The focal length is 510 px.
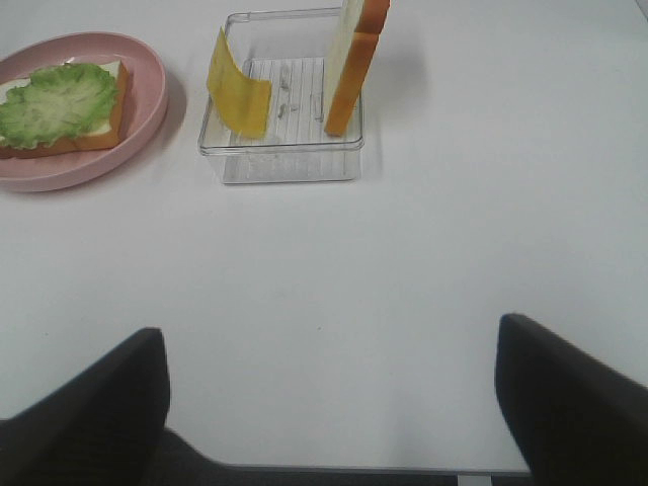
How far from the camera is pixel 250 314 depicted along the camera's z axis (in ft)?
1.222

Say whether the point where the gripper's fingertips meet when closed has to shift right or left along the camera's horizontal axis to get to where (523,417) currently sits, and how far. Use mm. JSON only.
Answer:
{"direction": "right", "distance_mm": 42}

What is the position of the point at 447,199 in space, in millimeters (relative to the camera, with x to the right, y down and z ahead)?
(101, -21, 418)

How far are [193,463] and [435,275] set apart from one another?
0.679 ft

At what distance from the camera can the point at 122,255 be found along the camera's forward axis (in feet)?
1.353

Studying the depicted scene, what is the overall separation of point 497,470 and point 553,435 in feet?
0.785

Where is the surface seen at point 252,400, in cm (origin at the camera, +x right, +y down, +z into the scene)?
(-4.7, 11.6, 33.7)

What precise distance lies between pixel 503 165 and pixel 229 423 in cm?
29.9

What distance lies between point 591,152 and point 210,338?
1.144 feet

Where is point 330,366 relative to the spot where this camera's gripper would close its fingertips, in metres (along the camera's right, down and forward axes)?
(0.004, 0.065, 0.225)

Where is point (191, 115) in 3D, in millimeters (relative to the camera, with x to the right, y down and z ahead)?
(-131, -108, 504)

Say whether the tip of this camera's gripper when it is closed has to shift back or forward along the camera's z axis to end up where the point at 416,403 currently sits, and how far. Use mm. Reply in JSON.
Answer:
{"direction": "forward", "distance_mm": 206}

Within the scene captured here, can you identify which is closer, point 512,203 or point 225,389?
point 225,389

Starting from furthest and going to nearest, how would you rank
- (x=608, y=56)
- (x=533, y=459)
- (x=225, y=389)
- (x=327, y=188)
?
(x=608, y=56)
(x=327, y=188)
(x=225, y=389)
(x=533, y=459)

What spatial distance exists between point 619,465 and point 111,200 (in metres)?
0.440

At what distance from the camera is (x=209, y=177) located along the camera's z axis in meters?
0.454

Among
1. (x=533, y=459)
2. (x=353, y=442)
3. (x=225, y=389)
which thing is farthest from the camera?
(x=225, y=389)

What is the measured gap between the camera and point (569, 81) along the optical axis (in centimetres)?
48.9

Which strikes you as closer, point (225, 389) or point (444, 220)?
point (225, 389)

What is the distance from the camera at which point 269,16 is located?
1.676ft

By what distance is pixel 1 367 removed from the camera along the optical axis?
0.366m

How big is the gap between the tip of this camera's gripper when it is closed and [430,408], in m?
0.231

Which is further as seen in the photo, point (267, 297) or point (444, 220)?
point (444, 220)

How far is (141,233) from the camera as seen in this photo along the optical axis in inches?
16.68

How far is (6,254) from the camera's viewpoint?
423 mm

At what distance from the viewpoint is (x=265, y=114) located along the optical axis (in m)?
0.490

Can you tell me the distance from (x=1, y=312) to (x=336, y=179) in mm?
283
